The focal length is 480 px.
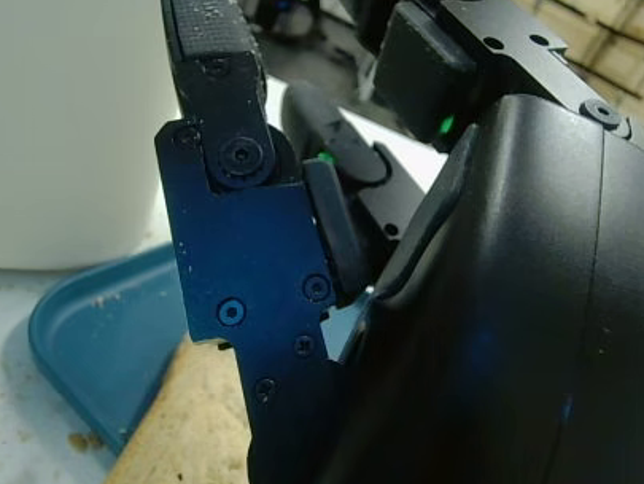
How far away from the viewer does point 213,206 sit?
78 mm

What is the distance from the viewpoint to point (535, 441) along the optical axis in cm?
5.2

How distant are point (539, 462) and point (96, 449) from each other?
7.75 inches

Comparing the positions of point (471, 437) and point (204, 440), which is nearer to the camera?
point (471, 437)

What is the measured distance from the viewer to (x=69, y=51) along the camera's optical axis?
17.7cm

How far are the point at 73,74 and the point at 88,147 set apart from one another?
34 millimetres

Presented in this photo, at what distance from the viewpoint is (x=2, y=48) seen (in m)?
0.170

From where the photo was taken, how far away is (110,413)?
213mm

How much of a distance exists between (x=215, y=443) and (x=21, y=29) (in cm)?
15.9

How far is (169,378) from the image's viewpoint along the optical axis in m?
0.202

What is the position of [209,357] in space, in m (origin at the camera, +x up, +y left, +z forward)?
(-0.048, 0.047, 0.208)

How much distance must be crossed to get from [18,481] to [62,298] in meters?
0.080

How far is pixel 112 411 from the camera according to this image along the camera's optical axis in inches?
8.42

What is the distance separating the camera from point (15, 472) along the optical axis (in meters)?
0.187

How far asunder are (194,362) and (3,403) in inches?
3.00

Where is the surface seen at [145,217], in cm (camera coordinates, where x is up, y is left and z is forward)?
(1.3, 8.9, 25.0)

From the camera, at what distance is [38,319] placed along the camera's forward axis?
22.6cm

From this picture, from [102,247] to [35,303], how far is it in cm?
3.9

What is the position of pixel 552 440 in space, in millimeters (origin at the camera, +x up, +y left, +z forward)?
(-22, -25, 52)
